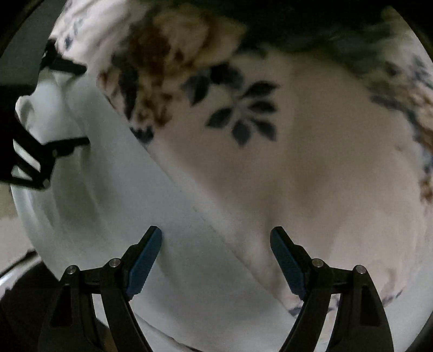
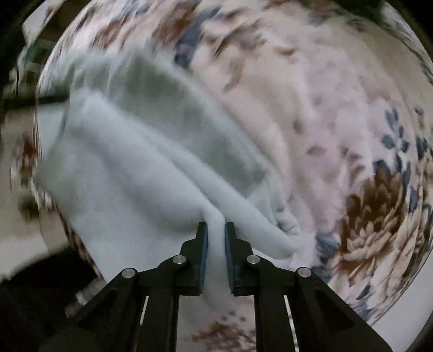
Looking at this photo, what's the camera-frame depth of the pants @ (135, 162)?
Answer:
127 millimetres.
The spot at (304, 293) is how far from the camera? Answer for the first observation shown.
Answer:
56 millimetres.
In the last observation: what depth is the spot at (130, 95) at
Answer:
143 millimetres.
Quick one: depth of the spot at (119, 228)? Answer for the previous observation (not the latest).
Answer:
114 millimetres.
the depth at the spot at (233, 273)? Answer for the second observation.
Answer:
73 millimetres.
